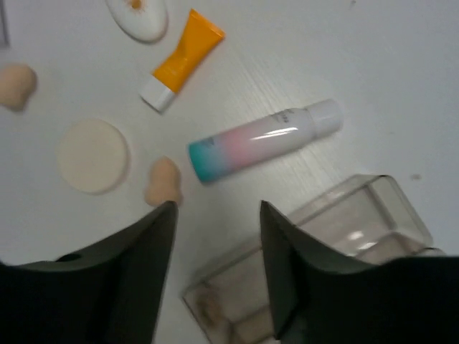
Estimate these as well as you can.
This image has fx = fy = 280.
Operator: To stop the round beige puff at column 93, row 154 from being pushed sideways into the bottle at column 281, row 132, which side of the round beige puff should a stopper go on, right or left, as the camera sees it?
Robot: right
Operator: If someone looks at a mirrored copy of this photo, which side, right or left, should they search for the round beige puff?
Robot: right
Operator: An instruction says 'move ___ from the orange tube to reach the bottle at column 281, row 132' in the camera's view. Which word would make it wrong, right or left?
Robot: left
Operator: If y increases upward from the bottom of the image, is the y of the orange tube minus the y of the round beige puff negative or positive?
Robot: positive
